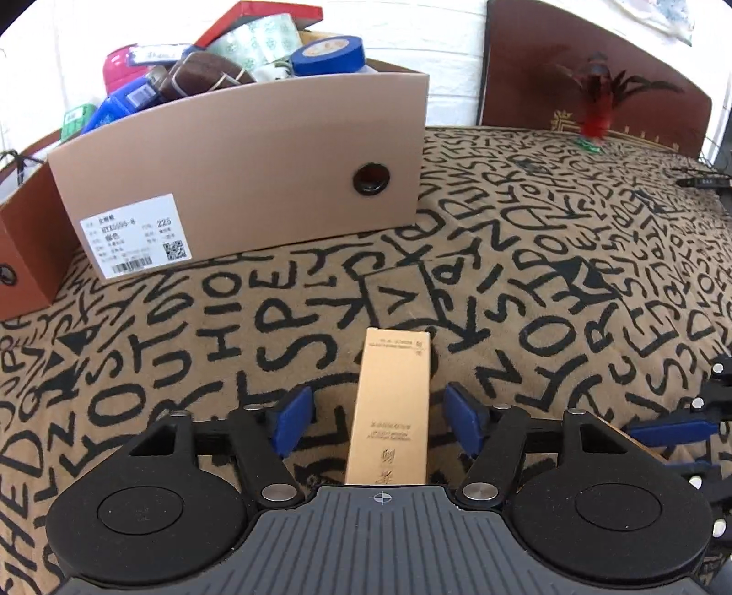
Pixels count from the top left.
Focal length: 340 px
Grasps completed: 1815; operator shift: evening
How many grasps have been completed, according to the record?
1815 grasps
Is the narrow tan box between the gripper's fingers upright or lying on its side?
Upright
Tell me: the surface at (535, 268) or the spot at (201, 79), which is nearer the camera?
the spot at (201, 79)
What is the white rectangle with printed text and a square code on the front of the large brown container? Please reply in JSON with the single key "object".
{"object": "label"}
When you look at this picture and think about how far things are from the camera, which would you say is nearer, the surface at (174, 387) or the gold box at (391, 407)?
the gold box at (391, 407)
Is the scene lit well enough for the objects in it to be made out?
Yes, the scene is brightly and clearly lit.
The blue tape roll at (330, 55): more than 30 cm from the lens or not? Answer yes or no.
no
